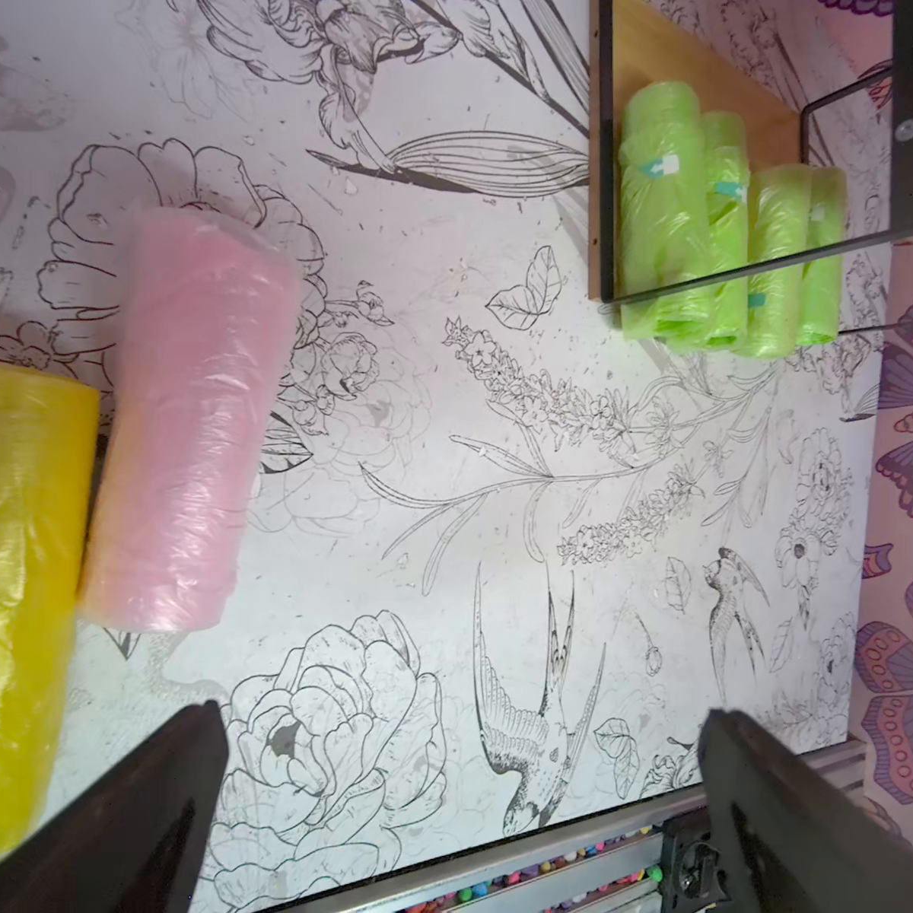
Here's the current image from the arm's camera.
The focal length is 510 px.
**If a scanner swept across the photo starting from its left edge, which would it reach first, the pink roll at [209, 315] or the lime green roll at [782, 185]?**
the pink roll

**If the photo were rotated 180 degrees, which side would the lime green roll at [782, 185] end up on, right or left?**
left

